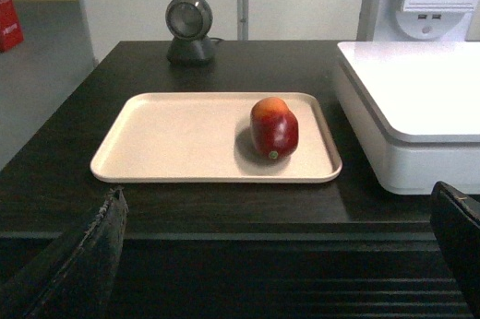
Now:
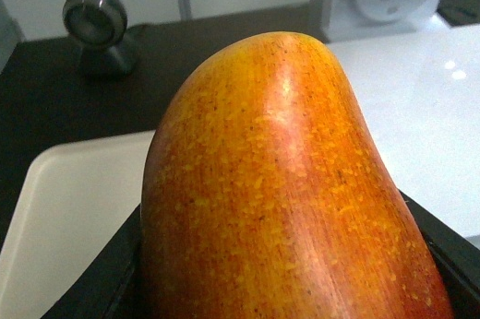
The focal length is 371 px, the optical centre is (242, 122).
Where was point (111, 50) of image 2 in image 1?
[195, 42]
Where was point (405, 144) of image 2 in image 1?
[426, 90]
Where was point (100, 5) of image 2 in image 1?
[196, 6]
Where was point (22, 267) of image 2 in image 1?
[116, 153]
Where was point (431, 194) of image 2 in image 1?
[443, 114]
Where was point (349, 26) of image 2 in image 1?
[389, 40]
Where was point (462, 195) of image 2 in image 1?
[468, 116]
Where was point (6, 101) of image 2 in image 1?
[109, 70]
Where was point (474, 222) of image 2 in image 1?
[474, 128]
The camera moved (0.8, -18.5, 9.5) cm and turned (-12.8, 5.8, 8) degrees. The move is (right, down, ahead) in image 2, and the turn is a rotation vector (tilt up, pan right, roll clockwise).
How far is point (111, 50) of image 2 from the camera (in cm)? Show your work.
Same point in image 1: (195, 42)
Lens distortion: small
Corrected for the turn = (195, 42) rotated by (12.8, -5.8, -8) degrees = (133, -42)
Disparity in y = -42 - 50 = -92 px
Pixels from centre = -42 - 122 = -164 px
Depth = (focal length × move down - pixels from centre × move ahead) / disparity = (371 × (-18.5) - (-164) × 9.5) / (-92) = (-6863.5 - (-1558)) / (-92) = -5305.5 / (-92) = 57.7 cm
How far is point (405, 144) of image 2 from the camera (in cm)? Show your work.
Same point in image 1: (426, 90)
Lens distortion: small
Corrected for the turn = (426, 90) rotated by (12.8, -5.8, -8) degrees = (377, -17)
Disparity in y = -17 - 144 = -161 px
Pixels from centre = -17 - 122 = -139 px
Depth = (focal length × move down - pixels from centre × move ahead) / disparity = (371 × (-18.5) - (-139) × 9.5) / (-161) = (-6863.5 - (-1320.5)) / (-161) = -5543 / (-161) = 34.4 cm
